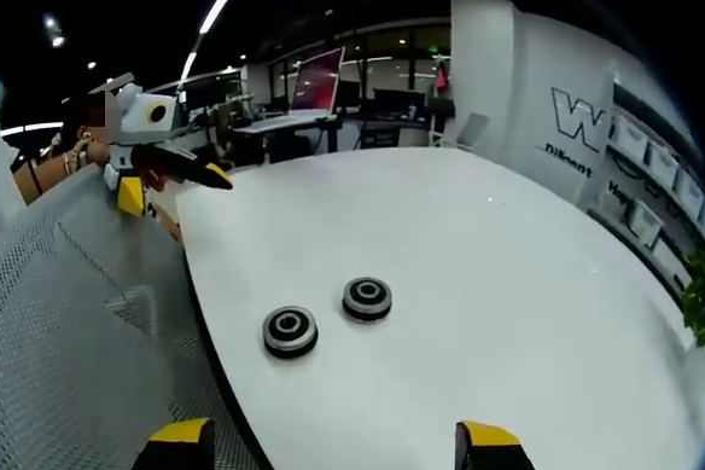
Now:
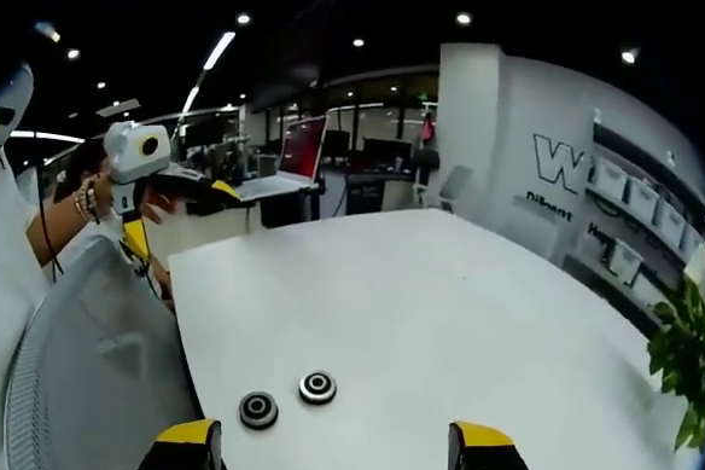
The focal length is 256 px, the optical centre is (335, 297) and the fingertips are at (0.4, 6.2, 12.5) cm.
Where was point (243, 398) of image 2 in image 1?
[268, 316]
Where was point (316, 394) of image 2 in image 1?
[367, 305]
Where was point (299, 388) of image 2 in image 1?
[344, 299]
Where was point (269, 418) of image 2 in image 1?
[304, 341]
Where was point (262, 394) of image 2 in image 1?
[295, 308]
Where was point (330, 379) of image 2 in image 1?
[384, 288]
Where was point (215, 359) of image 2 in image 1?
[230, 292]
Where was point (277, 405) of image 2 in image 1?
[315, 321]
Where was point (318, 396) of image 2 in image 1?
[368, 308]
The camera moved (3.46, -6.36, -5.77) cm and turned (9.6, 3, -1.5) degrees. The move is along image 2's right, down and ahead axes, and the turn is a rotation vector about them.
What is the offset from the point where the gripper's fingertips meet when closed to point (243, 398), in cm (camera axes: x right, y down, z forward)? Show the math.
In image 1: (268, 316)
Lens distortion: too large to triangulate
Depth by eye ≈ 25.3 cm
Right of the camera ≈ -10.1 cm
Down from the camera ≈ 11.1 cm
Offset = (right, down, depth) − fingertips = (-10.1, 11.1, 25.3) − (0.4, 6.2, 12.5) = (-10.5, 4.9, 12.8) cm
If I closed now, would that point be between the fingertips? no
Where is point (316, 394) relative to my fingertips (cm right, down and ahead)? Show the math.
In image 1: (367, 305)
Lens distortion: too large to triangulate
Depth by eye ≈ 26.6 cm
Right of the camera ≈ -2.0 cm
Down from the camera ≈ 10.7 cm
Offset = (right, down, depth) − fingertips = (-2.0, 10.7, 26.6) − (0.4, 6.2, 12.5) = (-2.4, 4.5, 14.1) cm
If I closed now, would that point be between the fingertips? no
